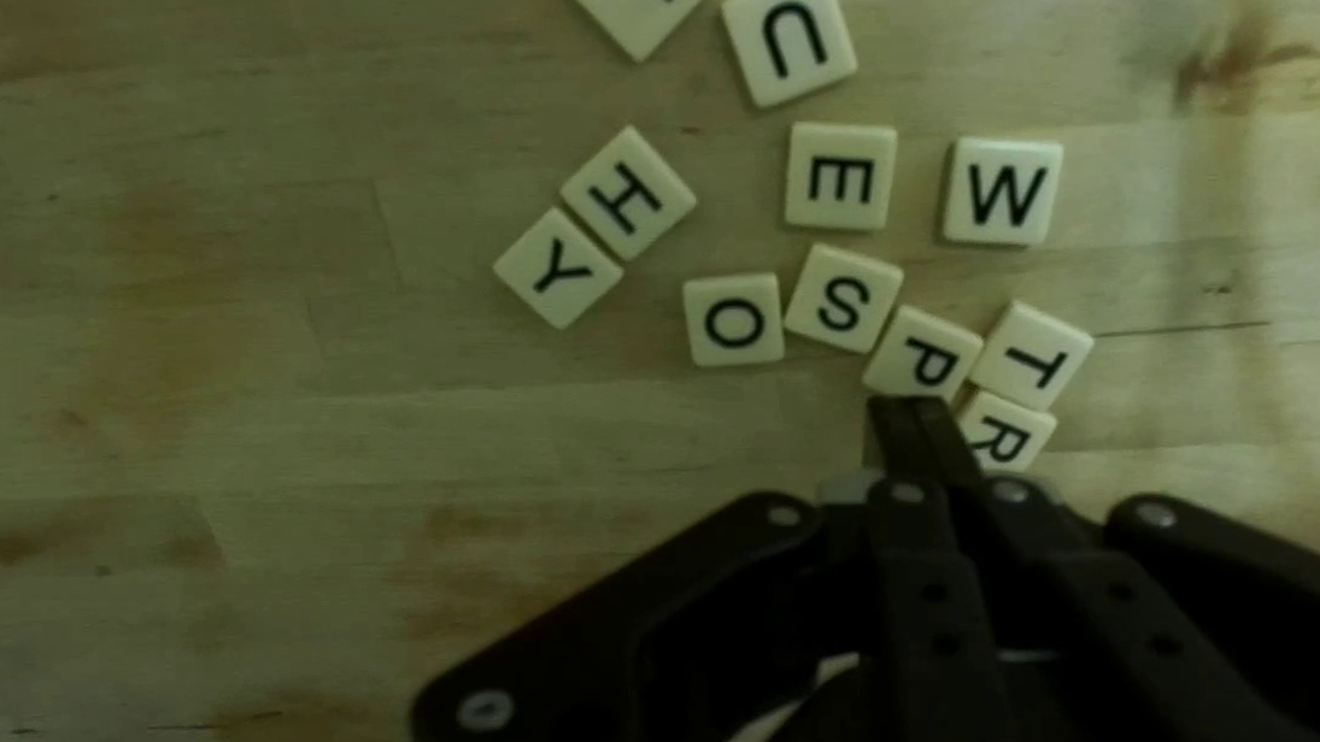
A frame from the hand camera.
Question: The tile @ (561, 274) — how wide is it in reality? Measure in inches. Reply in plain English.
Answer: It measures about 0.7 inches.

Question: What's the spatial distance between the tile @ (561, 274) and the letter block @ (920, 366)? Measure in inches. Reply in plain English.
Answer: Close to 2.9 inches.

